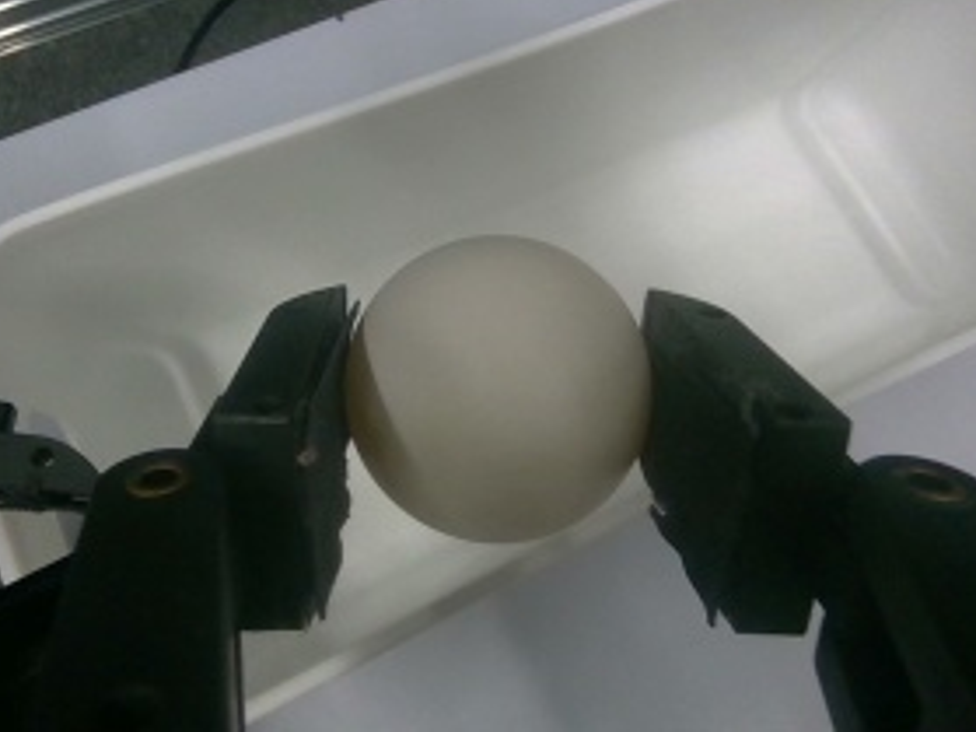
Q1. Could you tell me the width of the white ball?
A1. Around 36 mm, I'd say.

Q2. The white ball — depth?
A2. Roughly 86 mm from the viewpoint.

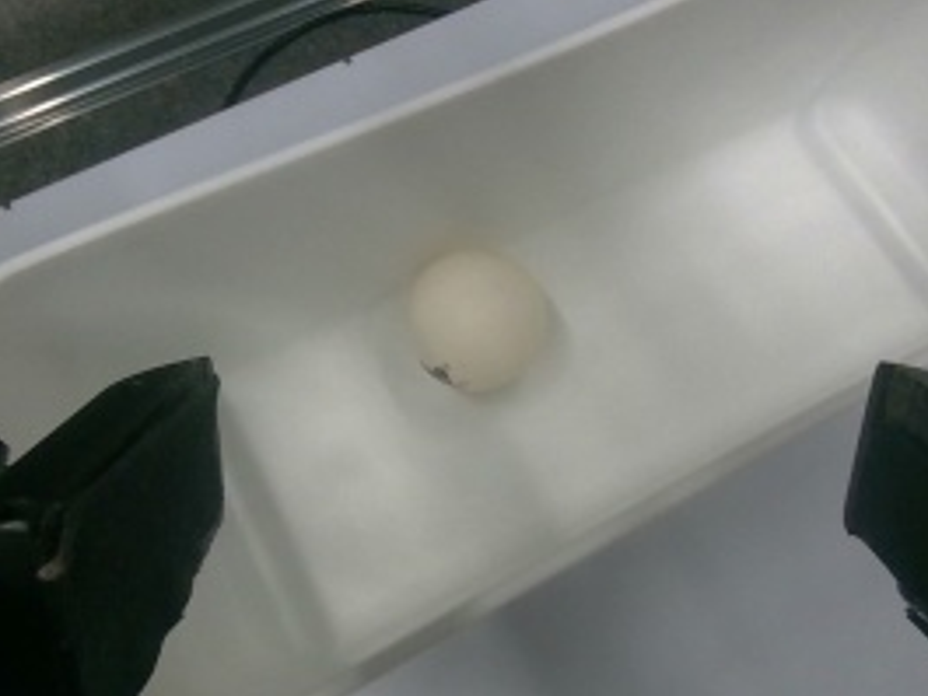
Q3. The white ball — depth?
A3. Roughly 237 mm from the viewpoint.

